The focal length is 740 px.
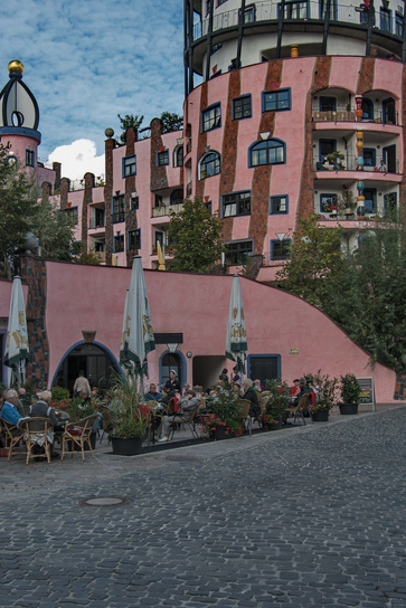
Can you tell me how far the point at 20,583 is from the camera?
670 cm

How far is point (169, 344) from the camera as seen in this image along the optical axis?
26438mm

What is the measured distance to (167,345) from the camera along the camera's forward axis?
2643 centimetres

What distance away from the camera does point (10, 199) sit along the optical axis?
36.4 meters

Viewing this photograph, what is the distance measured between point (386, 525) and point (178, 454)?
695 centimetres

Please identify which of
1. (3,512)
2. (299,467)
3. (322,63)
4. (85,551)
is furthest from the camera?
(322,63)

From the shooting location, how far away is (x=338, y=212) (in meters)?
42.7

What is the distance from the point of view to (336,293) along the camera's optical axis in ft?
109

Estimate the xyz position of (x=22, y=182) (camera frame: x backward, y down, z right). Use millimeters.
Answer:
(-37982, -6371, -9451)

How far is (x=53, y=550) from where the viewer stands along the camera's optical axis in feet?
25.6

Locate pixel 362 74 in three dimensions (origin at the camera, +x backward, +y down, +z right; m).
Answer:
(-43.40, -13.50, 9.35)

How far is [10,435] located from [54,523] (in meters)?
5.91

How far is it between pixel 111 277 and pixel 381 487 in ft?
45.9

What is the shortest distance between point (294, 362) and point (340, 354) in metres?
2.06

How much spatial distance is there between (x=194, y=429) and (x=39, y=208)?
98.5ft

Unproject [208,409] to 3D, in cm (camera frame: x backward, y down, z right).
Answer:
(-1840, 250, 10)

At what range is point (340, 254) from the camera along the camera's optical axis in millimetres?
38227

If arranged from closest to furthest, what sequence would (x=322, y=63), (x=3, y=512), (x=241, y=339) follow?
(x=3, y=512), (x=241, y=339), (x=322, y=63)

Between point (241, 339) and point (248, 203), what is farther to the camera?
point (248, 203)

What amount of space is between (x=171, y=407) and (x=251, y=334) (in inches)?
440

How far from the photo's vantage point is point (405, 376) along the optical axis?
3296 centimetres

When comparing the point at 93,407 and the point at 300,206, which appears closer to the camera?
the point at 93,407

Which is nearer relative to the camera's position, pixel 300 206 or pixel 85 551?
pixel 85 551
